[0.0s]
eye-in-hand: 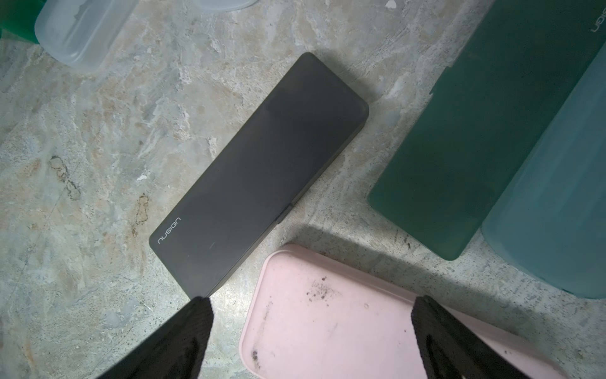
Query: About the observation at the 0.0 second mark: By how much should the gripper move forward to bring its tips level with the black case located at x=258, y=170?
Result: 9.3 cm
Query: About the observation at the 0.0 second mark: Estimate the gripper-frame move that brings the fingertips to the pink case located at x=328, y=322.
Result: 1.5 cm to the right; 5.3 cm down; 3.0 cm forward
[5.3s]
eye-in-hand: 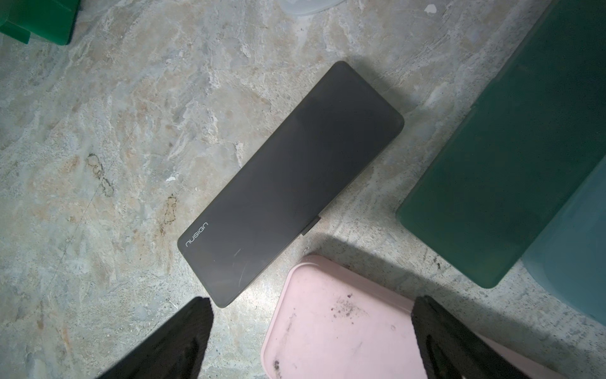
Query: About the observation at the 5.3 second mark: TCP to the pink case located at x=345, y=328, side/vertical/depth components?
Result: 2.6 cm to the right; 5.6 cm down; 2.7 cm forward
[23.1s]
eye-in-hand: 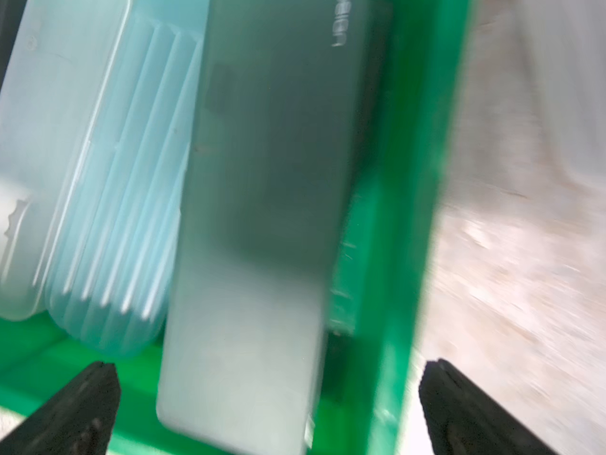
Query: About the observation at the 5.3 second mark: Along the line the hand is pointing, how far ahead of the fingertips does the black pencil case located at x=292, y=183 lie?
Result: 8.7 cm
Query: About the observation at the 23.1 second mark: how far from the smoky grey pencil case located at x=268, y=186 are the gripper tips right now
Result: 7.0 cm
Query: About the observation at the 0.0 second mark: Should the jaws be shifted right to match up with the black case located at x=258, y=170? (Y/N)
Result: N
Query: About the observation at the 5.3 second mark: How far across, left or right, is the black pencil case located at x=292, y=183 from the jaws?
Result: 1.1 cm to the left
